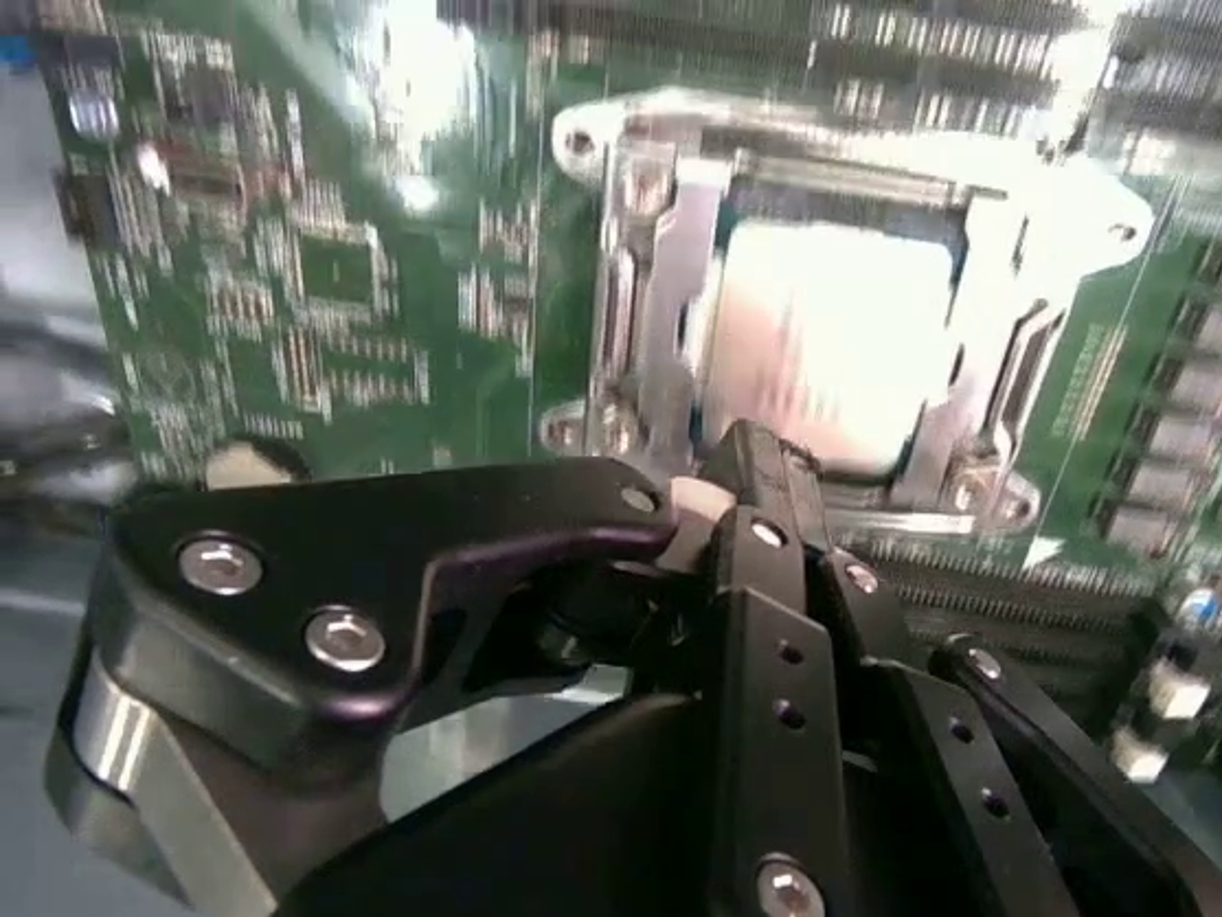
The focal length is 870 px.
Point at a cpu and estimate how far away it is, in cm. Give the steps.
Location: (823, 341)
Endpoints: (687, 326), (946, 360)
Apparent size = √((946 − 687)² + (360 − 326)²) = 261 px
Actual size ≈ 4.8 cm
Distance = focal length × actual size / apparent size = 870 × 4.8 / 261 = 16.0 cm
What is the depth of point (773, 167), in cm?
14.6
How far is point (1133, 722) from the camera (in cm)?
19.1
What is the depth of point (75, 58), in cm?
15.0
